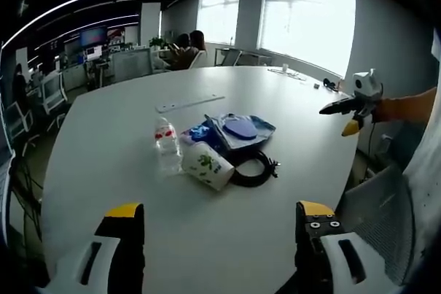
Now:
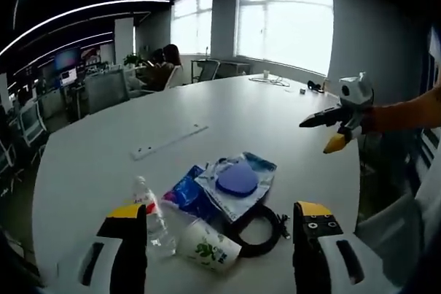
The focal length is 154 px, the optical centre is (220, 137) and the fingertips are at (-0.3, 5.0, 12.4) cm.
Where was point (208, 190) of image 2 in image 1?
[216, 127]
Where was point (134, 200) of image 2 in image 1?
[155, 135]
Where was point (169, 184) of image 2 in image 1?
[186, 127]
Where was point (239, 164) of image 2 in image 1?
[244, 120]
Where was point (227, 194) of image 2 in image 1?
[231, 134]
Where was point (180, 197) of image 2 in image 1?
[193, 134]
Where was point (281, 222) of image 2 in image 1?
[272, 164]
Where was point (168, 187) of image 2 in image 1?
[185, 128]
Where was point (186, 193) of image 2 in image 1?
[199, 133]
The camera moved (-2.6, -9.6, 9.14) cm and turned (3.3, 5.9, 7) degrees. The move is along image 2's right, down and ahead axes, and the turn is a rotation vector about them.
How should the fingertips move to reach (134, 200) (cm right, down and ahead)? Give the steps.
In image 1: (155, 135)
Lens distortion: too large to triangulate
Depth ≈ 23.6 cm
Right of the camera ≈ -15.9 cm
Down from the camera ≈ 11.5 cm
From the fingertips = (right, down, depth) - fingertips = (-15.9, 11.5, 23.6) - (-0.3, 5.0, 12.4) = (-15.6, 6.5, 11.2) cm
Between the fingers? no
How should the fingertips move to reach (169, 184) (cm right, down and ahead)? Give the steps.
In image 1: (186, 127)
Lens distortion: too large to triangulate
Depth ≈ 33.8 cm
Right of the camera ≈ -12.0 cm
Down from the camera ≈ 11.1 cm
From the fingertips = (right, down, depth) - fingertips = (-12.0, 11.1, 33.8) - (-0.3, 5.0, 12.4) = (-11.7, 6.1, 21.4) cm
Between the fingers? no
